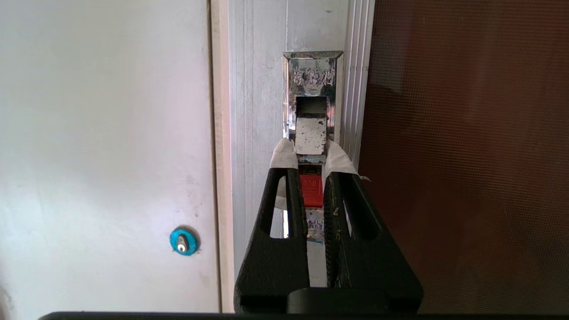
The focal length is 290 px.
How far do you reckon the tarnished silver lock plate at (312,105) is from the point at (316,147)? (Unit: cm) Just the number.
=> 2.1
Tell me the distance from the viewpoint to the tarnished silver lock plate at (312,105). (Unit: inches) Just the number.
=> 5.4
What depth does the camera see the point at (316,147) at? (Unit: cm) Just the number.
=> 13.2
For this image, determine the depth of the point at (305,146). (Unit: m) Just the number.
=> 0.132
